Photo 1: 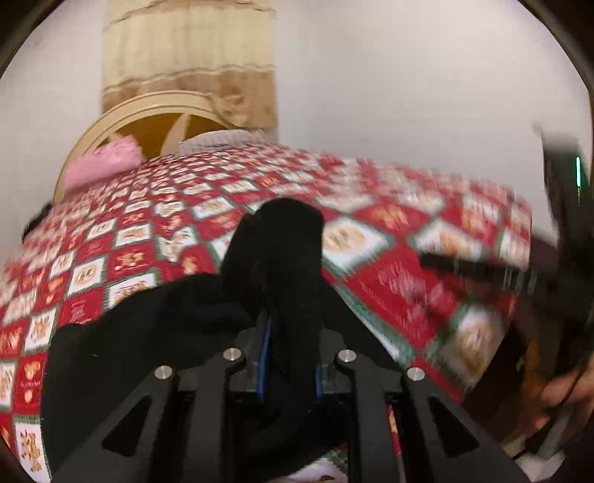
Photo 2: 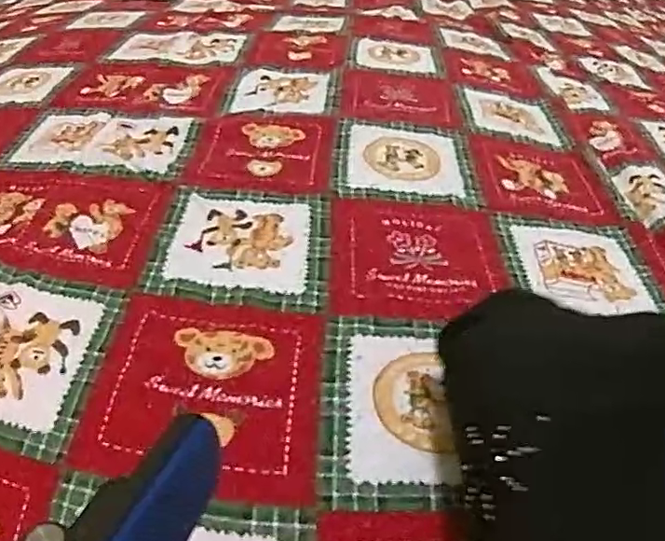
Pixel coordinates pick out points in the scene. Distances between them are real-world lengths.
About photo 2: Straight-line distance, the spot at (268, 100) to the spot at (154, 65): 0.142 m.
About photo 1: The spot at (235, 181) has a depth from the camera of 0.600 m.
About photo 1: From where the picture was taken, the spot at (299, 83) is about 1.698 m away.
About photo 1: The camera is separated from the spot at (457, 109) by 0.823 m.
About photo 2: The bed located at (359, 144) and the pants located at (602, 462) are 0.276 m apart.
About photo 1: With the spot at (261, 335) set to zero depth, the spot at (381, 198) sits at 0.265 m.
